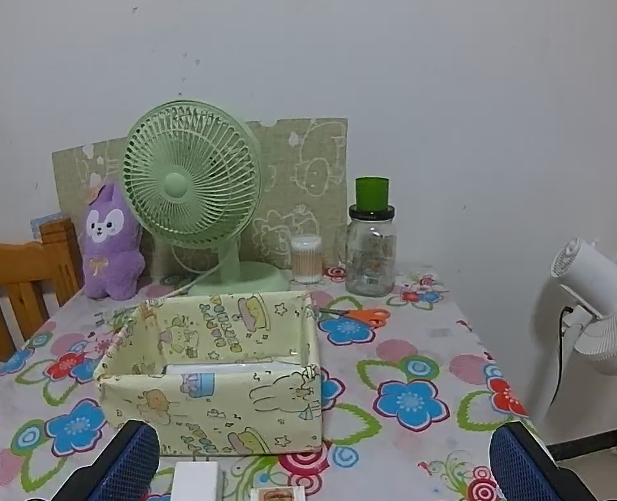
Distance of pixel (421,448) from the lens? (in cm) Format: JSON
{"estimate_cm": 32.8}
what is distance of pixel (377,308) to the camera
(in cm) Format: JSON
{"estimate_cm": 59.9}
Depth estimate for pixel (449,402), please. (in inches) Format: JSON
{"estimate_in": 15.2}
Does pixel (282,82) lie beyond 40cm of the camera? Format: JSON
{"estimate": true}
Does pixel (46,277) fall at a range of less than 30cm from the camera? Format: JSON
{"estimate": false}
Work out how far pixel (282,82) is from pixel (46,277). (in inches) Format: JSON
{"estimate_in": 24.8}
